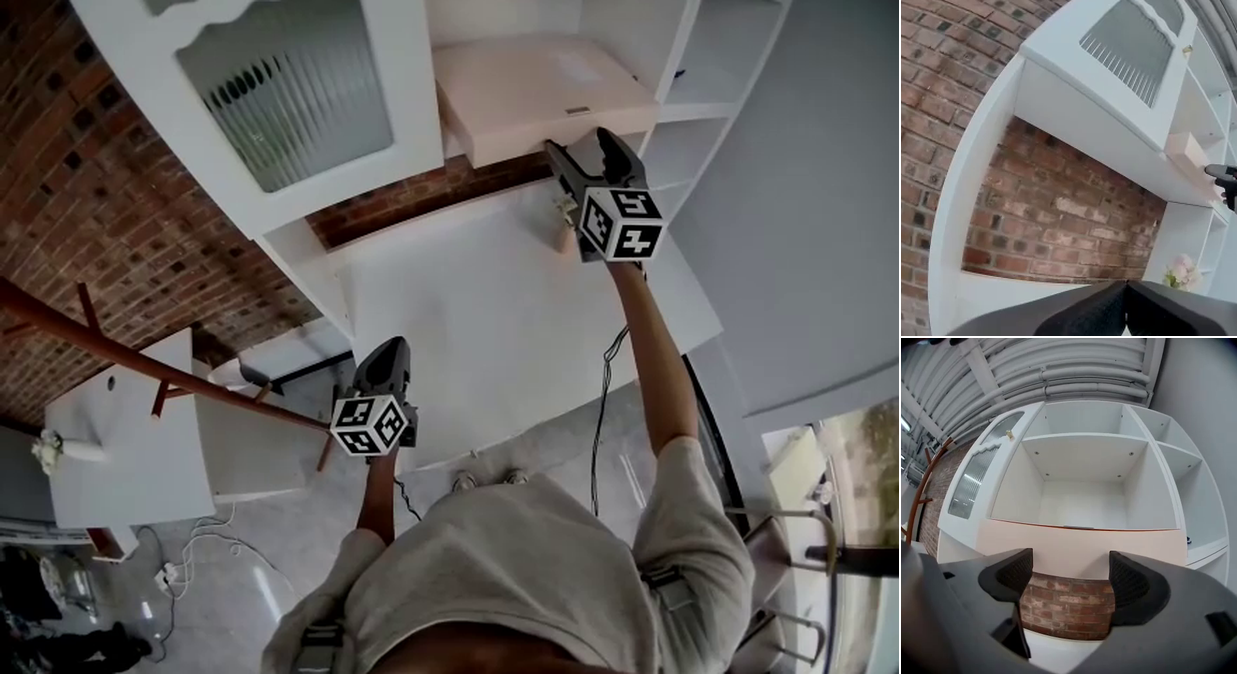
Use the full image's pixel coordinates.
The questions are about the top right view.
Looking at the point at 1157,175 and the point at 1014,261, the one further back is the point at 1014,261.
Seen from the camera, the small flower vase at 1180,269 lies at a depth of 34.4 centimetres.
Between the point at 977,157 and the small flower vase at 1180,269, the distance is 57.4 centimetres.
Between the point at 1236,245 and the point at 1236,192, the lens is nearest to the point at 1236,192.
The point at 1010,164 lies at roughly 50.6 centimetres from the camera.
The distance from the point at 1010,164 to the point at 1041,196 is 13.4 centimetres.
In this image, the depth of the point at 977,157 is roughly 26.3 centimetres.
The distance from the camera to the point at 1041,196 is 53.3 centimetres.
